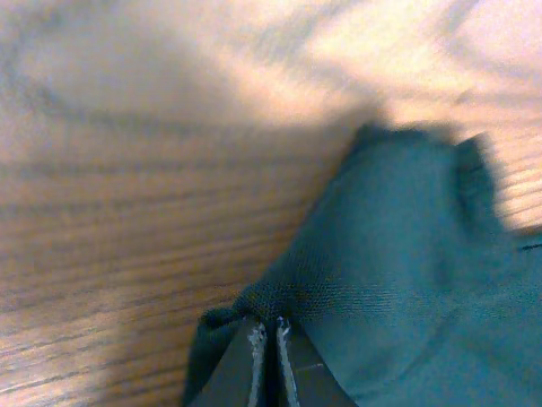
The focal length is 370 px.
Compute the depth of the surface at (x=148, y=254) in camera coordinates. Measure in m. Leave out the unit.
0.139
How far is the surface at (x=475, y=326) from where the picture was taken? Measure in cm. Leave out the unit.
16.3
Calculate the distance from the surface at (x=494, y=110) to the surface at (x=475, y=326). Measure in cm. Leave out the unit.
11.1
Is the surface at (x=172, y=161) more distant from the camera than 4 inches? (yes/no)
yes
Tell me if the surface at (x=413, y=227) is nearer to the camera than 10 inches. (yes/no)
yes
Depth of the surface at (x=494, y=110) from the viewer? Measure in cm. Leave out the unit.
19.2
